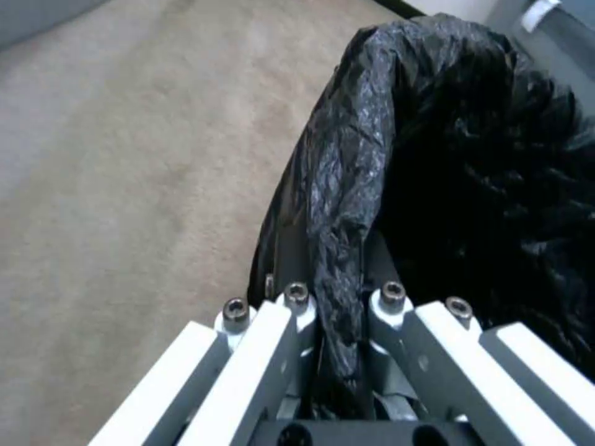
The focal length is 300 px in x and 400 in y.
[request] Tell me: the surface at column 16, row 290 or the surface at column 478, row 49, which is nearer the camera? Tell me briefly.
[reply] I'd say the surface at column 478, row 49.
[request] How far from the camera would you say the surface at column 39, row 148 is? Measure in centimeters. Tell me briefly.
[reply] Its depth is about 41.8 centimeters.
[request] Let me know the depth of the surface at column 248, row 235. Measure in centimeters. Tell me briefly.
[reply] The depth is 47.9 centimeters.
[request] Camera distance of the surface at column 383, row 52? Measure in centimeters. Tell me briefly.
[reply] It's roughly 13.2 centimeters from the lens.
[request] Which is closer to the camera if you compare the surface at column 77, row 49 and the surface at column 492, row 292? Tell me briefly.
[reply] The closer one is the surface at column 492, row 292.
